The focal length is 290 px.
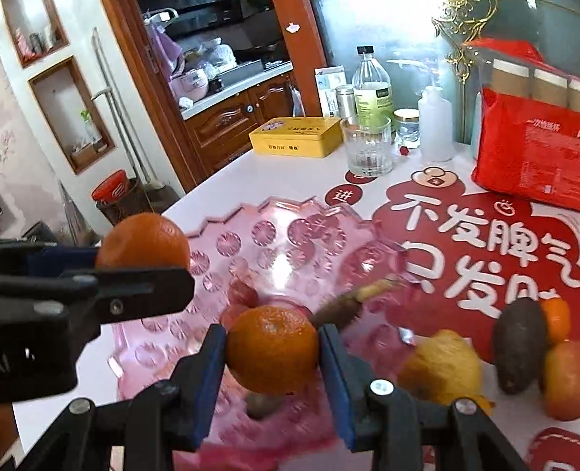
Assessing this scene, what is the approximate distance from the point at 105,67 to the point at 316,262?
1420 millimetres

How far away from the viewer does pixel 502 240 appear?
29.8 centimetres

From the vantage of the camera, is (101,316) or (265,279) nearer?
(101,316)

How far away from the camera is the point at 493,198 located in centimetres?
35.8

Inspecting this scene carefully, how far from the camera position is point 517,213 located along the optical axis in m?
0.324

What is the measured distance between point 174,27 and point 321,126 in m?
1.696

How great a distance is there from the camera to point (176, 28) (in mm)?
1481

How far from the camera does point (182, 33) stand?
152.5 centimetres

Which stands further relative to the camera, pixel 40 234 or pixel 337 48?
pixel 40 234

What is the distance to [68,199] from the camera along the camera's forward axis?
1262 mm

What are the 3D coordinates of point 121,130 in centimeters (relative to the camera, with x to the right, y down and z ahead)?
(-82.7, -54.0, 121.6)

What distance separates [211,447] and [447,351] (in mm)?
165

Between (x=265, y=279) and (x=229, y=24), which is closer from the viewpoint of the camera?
(x=265, y=279)

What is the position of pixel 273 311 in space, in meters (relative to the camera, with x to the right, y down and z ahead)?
(-0.006, 0.031, 0.116)

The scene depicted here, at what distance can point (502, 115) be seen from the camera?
0.292 m

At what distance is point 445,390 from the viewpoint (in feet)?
0.471

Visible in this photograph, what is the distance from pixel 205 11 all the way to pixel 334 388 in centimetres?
235.8

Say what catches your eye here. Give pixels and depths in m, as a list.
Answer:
- dark banana [346,306]: 0.228 m
- yellow pear [442,365]: 0.152 m
